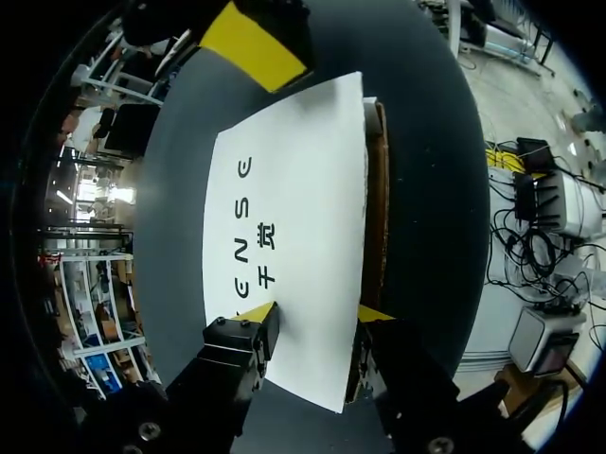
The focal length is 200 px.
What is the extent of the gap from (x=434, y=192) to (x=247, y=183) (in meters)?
0.131

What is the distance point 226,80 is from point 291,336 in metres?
0.360

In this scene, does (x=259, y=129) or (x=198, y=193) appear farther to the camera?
(x=198, y=193)

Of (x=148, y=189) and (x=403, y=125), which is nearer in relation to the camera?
(x=403, y=125)

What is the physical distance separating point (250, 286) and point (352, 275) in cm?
7.3

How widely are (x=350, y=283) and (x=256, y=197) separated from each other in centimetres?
8.1

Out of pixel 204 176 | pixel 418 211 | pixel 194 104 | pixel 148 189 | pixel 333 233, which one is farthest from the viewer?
pixel 148 189

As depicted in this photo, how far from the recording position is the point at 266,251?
0.122 metres

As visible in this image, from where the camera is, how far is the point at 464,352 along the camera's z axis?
100 mm

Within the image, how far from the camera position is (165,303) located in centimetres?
29.2

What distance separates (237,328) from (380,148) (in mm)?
139

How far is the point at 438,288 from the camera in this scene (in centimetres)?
11.5

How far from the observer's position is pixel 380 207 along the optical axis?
126mm

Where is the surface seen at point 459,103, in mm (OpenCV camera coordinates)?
(121, -107, 102)

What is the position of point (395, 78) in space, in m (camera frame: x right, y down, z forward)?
(0.074, -0.138, 0.126)

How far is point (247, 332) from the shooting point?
7.8 cm

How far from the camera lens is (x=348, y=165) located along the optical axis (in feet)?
0.315

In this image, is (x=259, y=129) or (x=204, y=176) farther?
(x=204, y=176)

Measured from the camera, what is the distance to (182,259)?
0.826 feet

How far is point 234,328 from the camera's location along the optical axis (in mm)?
79

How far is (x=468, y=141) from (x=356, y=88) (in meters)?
0.094

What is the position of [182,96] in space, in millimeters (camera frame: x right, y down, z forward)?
(-313, -334, 317)

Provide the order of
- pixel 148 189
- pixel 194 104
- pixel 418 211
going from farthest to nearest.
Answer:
pixel 148 189 > pixel 194 104 > pixel 418 211
